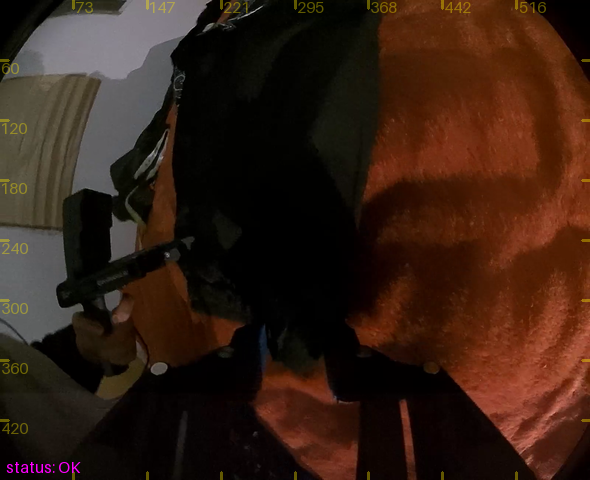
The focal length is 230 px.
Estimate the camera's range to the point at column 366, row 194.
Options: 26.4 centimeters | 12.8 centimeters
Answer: 12.8 centimeters
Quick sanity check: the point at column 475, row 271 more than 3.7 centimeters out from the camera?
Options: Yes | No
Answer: Yes
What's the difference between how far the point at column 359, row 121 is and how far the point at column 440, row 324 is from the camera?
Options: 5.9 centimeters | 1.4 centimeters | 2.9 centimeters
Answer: 2.9 centimeters
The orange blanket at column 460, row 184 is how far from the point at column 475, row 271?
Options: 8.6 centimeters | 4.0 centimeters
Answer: 4.0 centimeters
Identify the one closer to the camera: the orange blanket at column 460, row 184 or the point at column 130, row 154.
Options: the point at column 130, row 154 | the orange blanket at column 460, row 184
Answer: the orange blanket at column 460, row 184
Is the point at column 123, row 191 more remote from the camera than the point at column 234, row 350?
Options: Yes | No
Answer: Yes
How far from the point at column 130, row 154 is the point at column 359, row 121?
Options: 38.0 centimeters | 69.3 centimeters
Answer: 69.3 centimeters
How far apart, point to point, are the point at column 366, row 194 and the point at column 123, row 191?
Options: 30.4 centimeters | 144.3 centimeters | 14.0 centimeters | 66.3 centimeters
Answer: 66.3 centimeters
